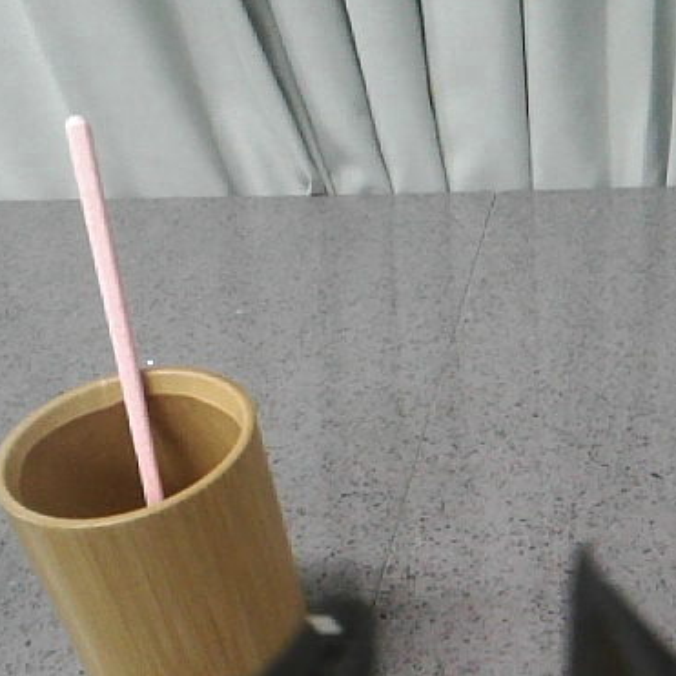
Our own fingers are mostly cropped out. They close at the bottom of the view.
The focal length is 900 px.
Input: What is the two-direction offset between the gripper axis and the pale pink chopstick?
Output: 12.5 cm to the left, then 4.8 cm up
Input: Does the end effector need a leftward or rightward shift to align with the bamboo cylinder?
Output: left
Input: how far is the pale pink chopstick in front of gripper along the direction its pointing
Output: 20.9 cm
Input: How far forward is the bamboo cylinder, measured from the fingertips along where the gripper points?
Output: 14.2 cm
